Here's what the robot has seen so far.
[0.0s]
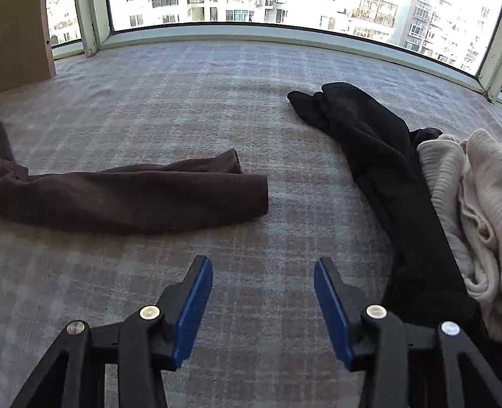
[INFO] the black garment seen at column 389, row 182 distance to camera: 166 mm
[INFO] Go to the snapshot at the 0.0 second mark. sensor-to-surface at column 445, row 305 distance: 98 mm
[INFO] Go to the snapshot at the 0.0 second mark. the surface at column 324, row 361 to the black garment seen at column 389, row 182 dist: 125 mm
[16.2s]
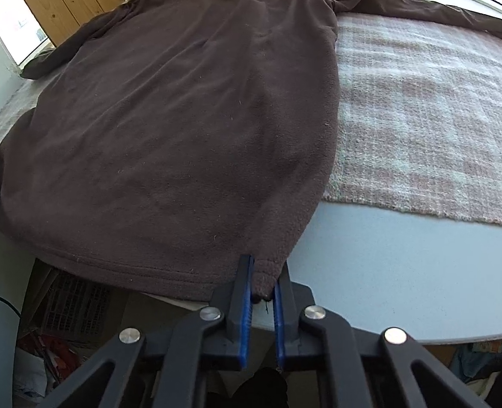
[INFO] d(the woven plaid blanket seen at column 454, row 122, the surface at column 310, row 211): 160 mm
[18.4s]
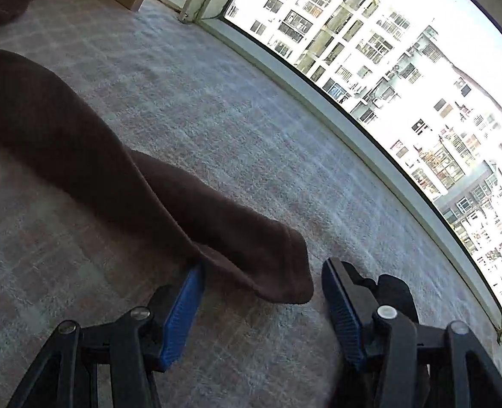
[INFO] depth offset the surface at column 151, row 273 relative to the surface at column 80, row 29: -84 mm
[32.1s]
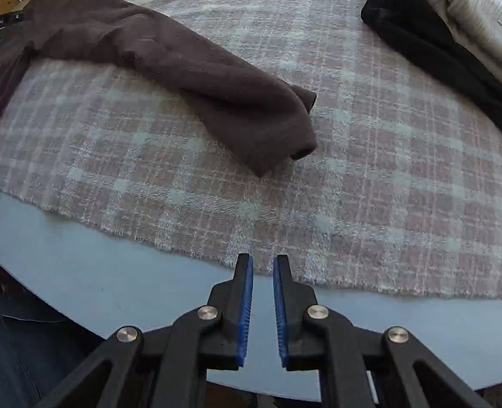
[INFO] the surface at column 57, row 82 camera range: 220 mm
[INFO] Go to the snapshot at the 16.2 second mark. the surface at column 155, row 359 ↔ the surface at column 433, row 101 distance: 256 mm
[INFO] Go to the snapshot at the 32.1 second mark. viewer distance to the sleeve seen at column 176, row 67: 170 mm
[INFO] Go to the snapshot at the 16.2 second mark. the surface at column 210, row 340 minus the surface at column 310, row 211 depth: -58 mm
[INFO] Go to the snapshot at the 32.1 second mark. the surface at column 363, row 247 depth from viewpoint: 146 mm
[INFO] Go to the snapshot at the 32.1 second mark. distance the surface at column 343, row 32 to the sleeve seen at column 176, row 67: 146 mm
